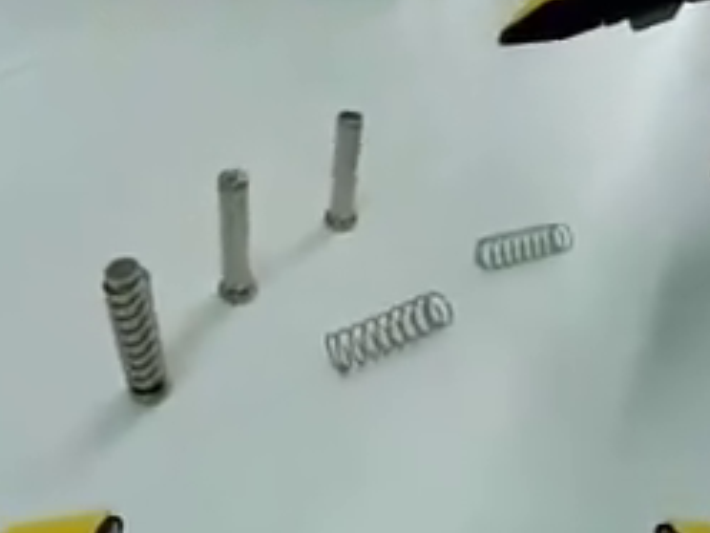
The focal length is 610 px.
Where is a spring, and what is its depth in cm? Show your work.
Location: (379, 336)
Edge pixels: (328, 358), (448, 303)
Apparent size = √((448 − 328)² + (358 − 303)²) = 132 px
True size ≈ 5.6 cm
Distance = focal length × true size / apparent size = 610 × 5.6 / 132 = 25.9 cm
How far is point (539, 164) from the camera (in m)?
0.380
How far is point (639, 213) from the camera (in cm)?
34.9
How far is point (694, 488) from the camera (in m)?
0.198
